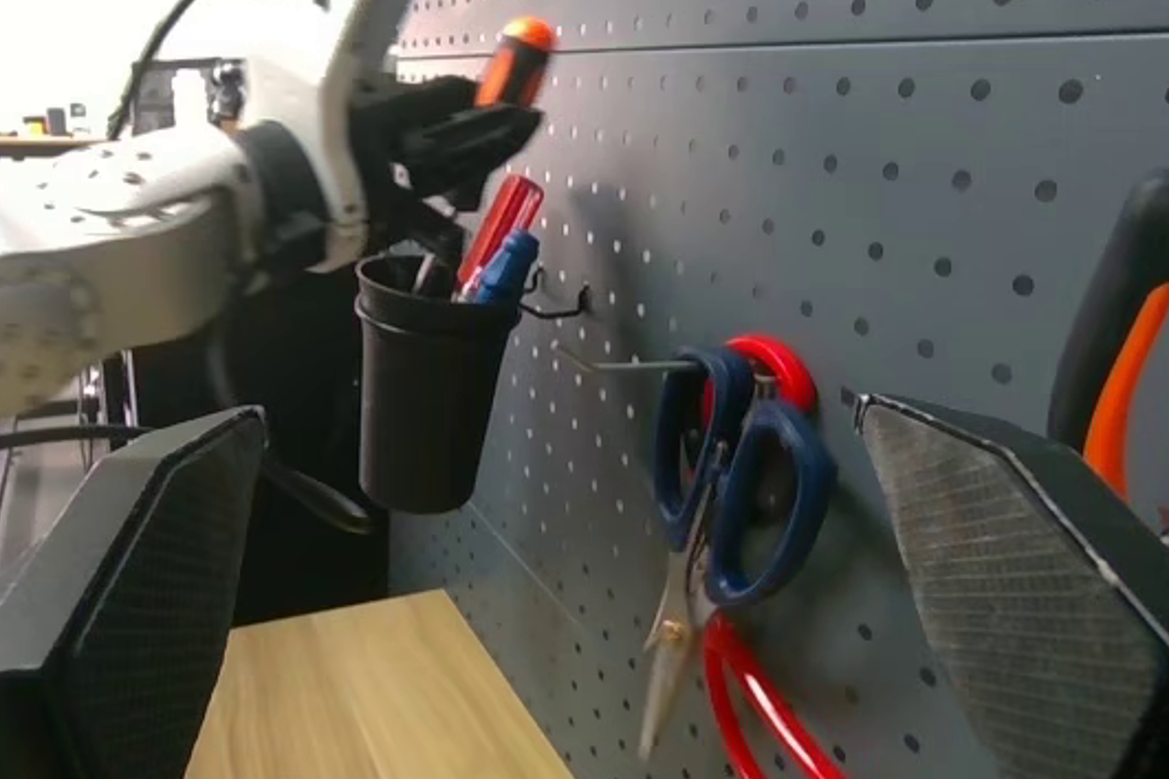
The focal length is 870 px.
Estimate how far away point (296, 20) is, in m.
0.271
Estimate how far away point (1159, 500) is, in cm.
18.9
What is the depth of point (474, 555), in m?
0.598
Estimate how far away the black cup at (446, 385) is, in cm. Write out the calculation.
Physical span: about 6.6 cm
Edge pixels: (362, 385), (496, 385)
Apparent span = 496 - 362 = 134 px
Depth = focal length * physical span / apparent span = 870 * 6.6 / 134 = 42.9 cm
